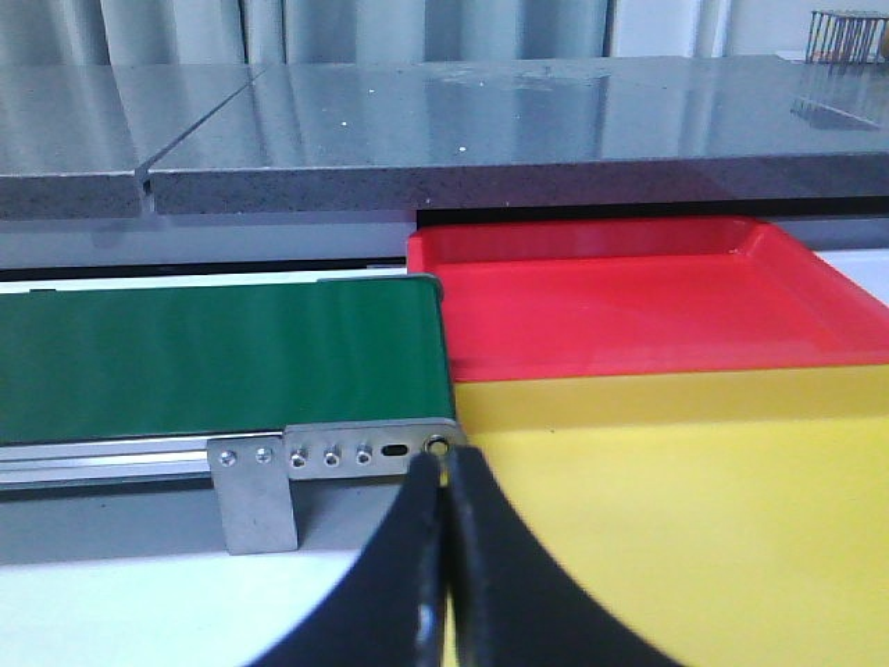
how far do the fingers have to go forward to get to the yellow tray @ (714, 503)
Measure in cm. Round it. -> 20cm.
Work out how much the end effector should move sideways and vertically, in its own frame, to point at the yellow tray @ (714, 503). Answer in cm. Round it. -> Right: 14cm; down: 14cm.
